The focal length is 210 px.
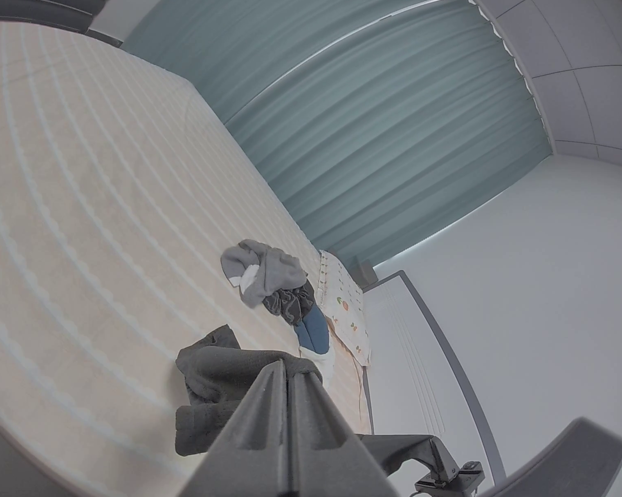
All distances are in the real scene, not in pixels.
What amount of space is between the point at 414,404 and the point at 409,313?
0.54 meters

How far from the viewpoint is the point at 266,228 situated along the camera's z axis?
35.40 inches

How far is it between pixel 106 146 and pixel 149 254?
29.1 centimetres

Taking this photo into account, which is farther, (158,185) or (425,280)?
(425,280)

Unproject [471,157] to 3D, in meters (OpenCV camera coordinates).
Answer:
(1.334, -0.748, 1.464)

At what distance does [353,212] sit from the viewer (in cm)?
170.5

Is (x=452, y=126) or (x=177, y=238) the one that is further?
(x=452, y=126)

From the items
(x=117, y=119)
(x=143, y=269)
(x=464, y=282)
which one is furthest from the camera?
(x=464, y=282)

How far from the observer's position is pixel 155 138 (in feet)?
1.64

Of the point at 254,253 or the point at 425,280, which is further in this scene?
the point at 425,280

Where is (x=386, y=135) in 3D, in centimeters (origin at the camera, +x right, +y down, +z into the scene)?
(58.0, -84.7, 146.2)

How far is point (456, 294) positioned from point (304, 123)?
4.979 feet

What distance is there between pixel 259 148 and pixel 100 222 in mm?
1480

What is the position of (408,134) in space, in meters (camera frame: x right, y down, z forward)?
(0.756, -0.862, 1.447)

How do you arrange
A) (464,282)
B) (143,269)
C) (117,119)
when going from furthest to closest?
(464,282), (117,119), (143,269)

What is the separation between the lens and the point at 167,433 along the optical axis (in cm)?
19.3

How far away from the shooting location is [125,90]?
0.45 m

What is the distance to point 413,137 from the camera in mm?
1451

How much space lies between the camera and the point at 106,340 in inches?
7.62

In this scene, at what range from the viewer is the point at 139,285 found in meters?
0.28

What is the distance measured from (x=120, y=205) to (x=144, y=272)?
150 millimetres

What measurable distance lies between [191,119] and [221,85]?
0.91 meters

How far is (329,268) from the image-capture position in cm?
126.5
